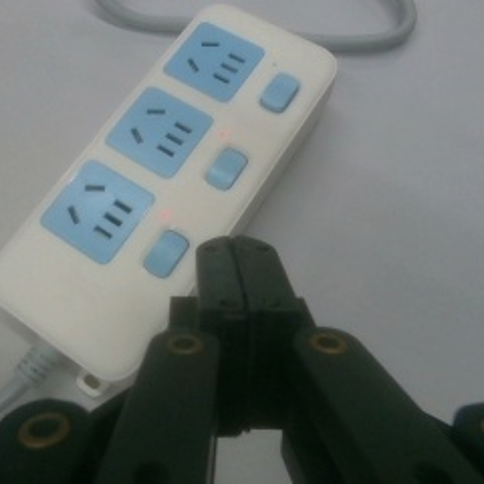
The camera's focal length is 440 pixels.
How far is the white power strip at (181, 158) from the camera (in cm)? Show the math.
Actual size: about 16.4 cm
Opposite edges: (47, 339), (278, 28)
Size in the image = sqrt((278 - 47)^2 + (339 - 28)^2) = 387 px
Distance = focal length * actual size / size in the image = 440 * 16.4 / 387 = 18.6 cm
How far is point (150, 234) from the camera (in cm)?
16.7
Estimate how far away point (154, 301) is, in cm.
15.9
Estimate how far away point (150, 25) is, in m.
0.234
